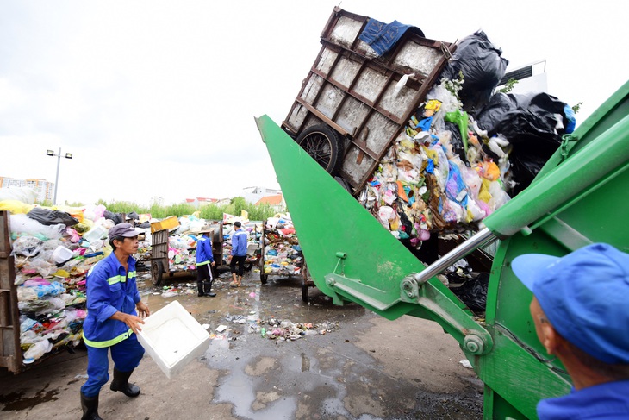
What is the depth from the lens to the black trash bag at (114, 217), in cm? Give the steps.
Opposite edges: (103, 214), (123, 221)
Actual size parallel to the image plane ≈ 37.5 cm
Size in the image = sqrt((123 - 103)^2 + (221 - 214)^2) = 21 px
Focal length ≈ 290 px
Depth = focal length * actual size / size in the image = 290 * 37.5 / 21 = 517.9 cm
